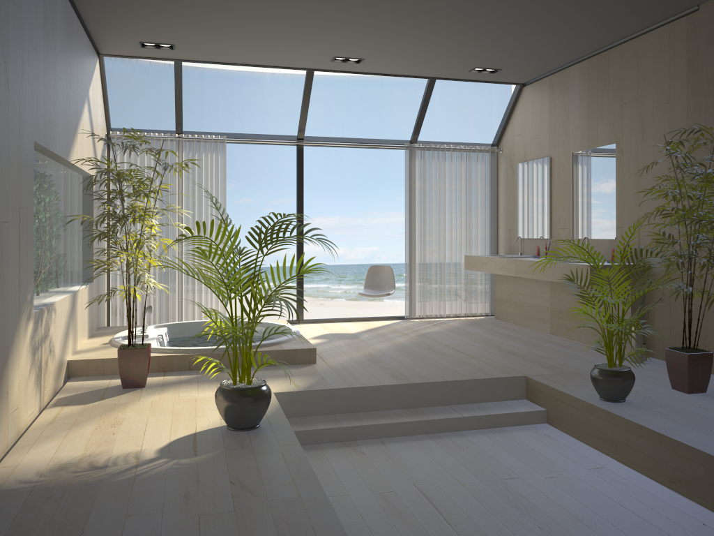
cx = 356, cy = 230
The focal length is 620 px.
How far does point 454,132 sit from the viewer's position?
57.8ft

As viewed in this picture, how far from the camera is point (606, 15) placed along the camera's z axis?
4.87 meters

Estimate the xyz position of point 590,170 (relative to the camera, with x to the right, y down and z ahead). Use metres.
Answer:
(2.24, -0.58, 5.94)

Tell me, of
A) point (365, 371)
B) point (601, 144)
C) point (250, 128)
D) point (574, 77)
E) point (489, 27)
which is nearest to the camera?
point (365, 371)

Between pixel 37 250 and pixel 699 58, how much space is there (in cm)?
483

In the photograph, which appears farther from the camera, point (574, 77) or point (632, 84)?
point (574, 77)

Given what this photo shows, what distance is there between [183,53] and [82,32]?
1.04 metres

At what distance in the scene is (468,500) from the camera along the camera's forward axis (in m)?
3.00

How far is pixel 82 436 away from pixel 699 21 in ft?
16.4

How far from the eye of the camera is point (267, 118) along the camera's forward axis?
679 inches

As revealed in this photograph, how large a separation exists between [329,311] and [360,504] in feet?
47.9

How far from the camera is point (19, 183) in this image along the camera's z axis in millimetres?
3192

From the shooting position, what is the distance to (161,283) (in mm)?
6558

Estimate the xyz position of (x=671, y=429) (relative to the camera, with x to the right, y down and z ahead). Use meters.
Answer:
(1.66, 1.05, 3.26)

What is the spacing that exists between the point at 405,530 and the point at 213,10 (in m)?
3.88

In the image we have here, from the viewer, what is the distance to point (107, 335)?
5519 millimetres

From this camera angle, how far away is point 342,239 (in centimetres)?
1756

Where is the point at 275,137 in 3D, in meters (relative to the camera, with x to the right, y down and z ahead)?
(-0.92, -1.07, 7.03)

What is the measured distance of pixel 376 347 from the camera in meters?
5.59

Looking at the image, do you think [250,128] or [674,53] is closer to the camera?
[674,53]

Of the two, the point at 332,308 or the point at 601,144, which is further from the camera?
the point at 332,308

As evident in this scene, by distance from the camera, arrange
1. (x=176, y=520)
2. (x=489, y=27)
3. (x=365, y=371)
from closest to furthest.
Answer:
1. (x=176, y=520)
2. (x=365, y=371)
3. (x=489, y=27)

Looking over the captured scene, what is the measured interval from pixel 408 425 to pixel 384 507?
1.05 meters
